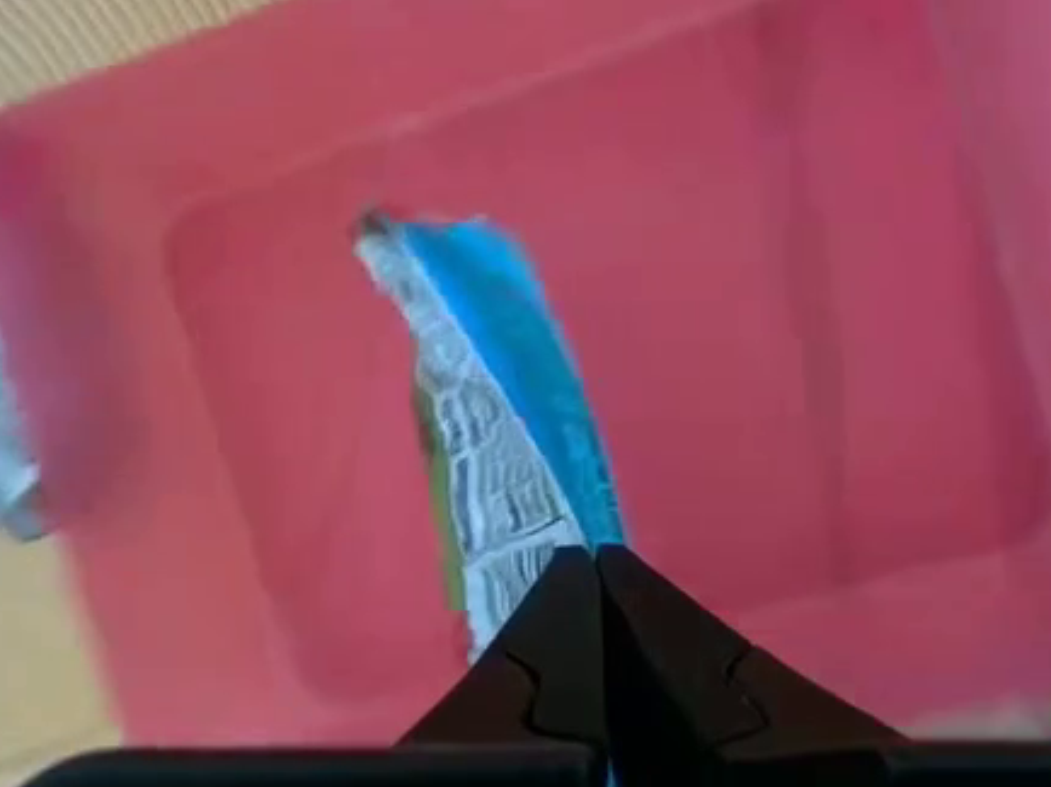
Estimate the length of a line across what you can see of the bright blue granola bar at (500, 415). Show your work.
Actual span ≈ 2.7 cm
Endpoints: (432, 435), (583, 392)
Apparent span = sqrt((583 - 432)^2 + (435 - 392)^2) = 157 px
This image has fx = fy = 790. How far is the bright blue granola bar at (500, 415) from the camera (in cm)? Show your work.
Distance from the camera = focal length * actual span / apparent span = 790 * 2.7 / 157 = 13.6 cm
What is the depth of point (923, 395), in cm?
22.5
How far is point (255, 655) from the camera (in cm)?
25.3
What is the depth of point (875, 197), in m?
0.220
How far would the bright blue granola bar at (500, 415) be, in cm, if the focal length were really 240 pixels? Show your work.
Distance from the camera = focal length * actual span / apparent span = 240 * 2.7 / 157 = 4.1 cm
